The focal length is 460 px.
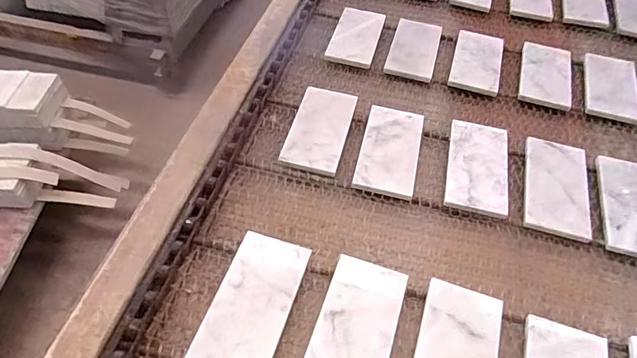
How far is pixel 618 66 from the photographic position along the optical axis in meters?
0.820

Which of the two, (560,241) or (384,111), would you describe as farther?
(384,111)

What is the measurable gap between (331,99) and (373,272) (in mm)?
285

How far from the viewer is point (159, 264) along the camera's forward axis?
0.514 metres

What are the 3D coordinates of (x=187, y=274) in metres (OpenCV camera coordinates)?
(-0.145, 0.106, 0.511)

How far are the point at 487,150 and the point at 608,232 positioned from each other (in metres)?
0.179

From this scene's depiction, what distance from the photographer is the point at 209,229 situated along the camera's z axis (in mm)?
555

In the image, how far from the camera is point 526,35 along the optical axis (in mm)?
913

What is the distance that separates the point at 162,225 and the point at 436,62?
535 mm

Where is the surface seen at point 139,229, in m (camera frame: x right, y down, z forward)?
(-0.211, 0.059, 0.543)

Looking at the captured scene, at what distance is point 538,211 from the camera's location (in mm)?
577

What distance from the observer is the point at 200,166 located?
1.996 ft

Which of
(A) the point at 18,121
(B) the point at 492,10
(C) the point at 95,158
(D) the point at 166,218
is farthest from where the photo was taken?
(C) the point at 95,158

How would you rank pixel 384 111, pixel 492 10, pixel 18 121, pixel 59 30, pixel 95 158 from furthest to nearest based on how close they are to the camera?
1. pixel 59 30
2. pixel 95 158
3. pixel 18 121
4. pixel 492 10
5. pixel 384 111

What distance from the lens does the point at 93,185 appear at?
132.7 cm

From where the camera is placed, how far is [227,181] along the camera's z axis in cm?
59.8

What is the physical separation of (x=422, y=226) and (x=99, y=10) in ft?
5.238

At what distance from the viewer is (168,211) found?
0.564m

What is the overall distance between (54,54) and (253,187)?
6.001 ft

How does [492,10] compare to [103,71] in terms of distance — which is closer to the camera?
[492,10]

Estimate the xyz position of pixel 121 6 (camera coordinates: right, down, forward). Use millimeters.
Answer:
(-692, -607, 1622)

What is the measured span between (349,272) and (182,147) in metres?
0.288

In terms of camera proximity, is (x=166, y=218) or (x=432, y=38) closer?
(x=166, y=218)
